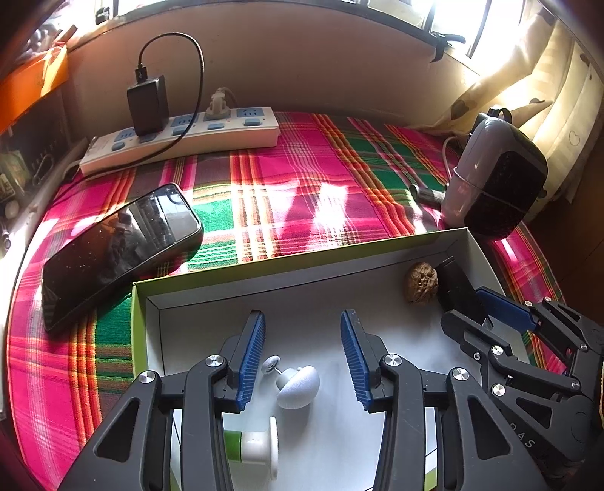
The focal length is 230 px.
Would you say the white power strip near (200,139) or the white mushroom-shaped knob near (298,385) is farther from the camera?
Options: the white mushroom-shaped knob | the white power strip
the white power strip
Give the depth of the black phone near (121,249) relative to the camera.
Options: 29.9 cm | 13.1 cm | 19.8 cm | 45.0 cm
13.1 cm
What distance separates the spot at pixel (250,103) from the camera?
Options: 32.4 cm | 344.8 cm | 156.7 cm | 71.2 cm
32.4 cm
